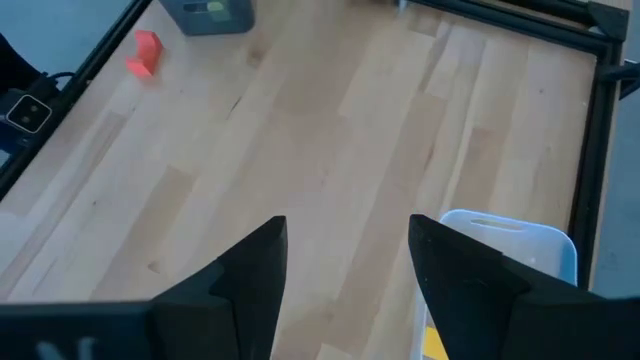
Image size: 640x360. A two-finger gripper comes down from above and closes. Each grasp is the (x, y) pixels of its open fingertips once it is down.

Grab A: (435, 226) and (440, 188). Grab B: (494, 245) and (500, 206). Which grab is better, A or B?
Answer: B

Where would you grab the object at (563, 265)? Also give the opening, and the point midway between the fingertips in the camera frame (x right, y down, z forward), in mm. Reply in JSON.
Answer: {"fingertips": [[491, 199], [521, 254]], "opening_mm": 66, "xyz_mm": [211, 51, 364]}

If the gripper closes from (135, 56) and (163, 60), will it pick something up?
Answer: Yes

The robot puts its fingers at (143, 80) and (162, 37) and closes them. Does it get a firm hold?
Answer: Yes

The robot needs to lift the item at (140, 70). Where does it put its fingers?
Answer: [[128, 51], [171, 57]]

